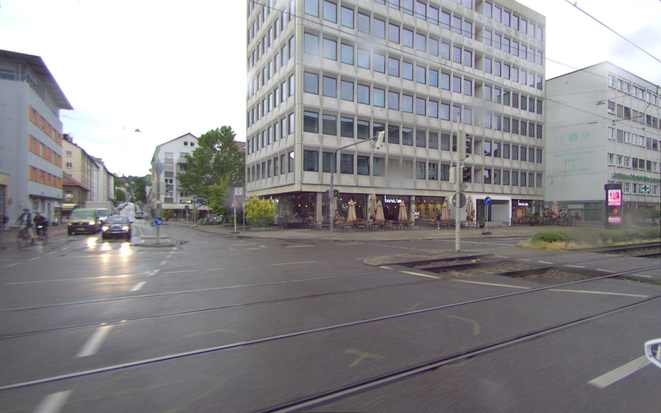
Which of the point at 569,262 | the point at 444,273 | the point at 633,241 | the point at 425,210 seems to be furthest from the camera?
the point at 425,210

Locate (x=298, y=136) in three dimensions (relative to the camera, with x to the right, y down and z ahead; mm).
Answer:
(-2976, -6022, 29197)

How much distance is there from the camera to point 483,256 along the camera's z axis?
38.1 ft

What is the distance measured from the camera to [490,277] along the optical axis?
728cm

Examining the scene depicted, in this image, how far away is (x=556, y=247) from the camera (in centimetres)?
1362

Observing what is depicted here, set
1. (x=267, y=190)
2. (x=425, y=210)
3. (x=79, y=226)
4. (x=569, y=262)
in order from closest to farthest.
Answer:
(x=569, y=262), (x=79, y=226), (x=267, y=190), (x=425, y=210)

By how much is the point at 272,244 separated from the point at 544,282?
35.6 feet

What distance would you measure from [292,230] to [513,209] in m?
34.6

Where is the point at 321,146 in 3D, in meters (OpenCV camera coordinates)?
(-1.01, -5.41, 30.32)

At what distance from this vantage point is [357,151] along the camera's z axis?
3234 cm

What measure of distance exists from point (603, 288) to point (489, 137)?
40109mm

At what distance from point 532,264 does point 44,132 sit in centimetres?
5423

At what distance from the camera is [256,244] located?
15.4 m

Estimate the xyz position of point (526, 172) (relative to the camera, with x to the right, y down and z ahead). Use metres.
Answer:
(26.34, -4.80, 46.23)

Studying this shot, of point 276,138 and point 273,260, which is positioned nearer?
point 273,260

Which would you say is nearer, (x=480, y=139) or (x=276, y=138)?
(x=276, y=138)

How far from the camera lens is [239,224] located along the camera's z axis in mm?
33229

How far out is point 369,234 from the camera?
72.9 ft

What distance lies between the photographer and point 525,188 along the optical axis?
4635cm

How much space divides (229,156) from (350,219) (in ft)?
116

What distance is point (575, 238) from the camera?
16354 mm

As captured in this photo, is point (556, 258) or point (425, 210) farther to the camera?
point (425, 210)

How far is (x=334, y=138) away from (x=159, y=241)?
18.2 m
